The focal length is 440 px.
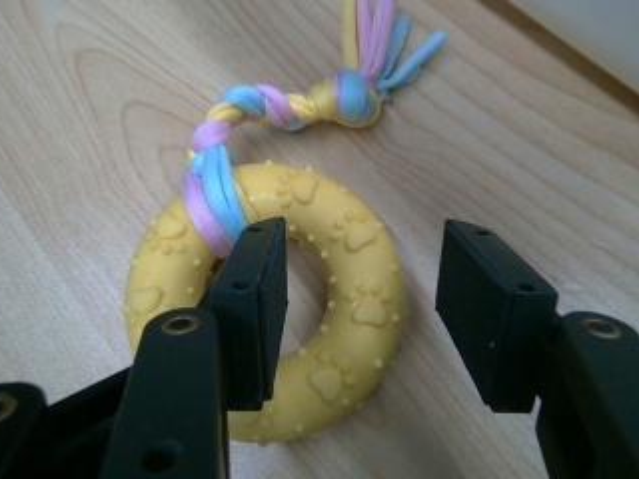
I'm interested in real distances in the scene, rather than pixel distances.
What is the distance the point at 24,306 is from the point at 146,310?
6.0 cm

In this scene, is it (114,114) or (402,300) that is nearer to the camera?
(402,300)

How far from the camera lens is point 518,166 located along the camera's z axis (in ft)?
0.419

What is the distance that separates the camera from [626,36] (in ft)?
0.373

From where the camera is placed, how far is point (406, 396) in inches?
4.39

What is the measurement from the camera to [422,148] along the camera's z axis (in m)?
0.131

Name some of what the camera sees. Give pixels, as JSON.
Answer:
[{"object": "yellow ring toy", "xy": [346, 300]}]

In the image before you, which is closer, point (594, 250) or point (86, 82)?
point (594, 250)

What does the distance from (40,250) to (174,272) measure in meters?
0.061

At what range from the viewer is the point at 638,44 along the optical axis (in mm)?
113

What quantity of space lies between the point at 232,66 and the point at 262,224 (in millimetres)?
77

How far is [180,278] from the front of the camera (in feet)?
0.309

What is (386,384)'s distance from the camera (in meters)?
0.113

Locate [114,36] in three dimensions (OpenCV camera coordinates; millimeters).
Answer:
(-71, -70, 151)

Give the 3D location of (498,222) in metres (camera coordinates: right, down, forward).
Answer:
(0.051, -0.005, 0.123)

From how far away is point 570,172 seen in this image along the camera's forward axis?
12.6 cm

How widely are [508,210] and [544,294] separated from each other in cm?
6.1
